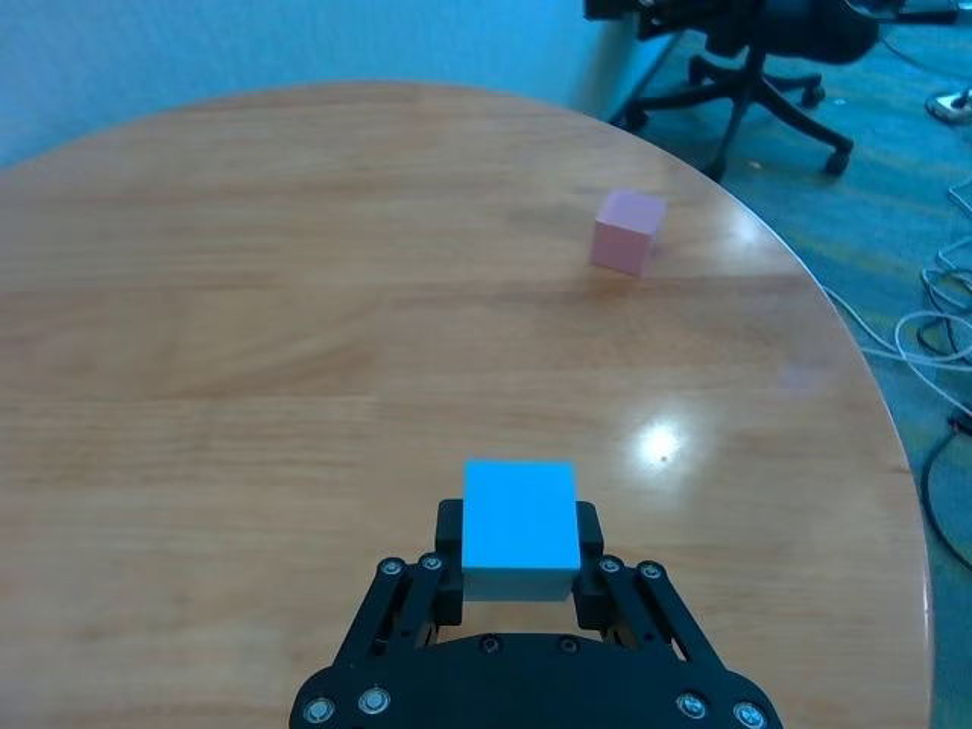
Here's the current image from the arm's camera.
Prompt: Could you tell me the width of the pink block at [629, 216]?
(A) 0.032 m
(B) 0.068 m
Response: A

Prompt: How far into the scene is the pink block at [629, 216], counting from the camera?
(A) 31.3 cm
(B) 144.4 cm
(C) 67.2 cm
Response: A

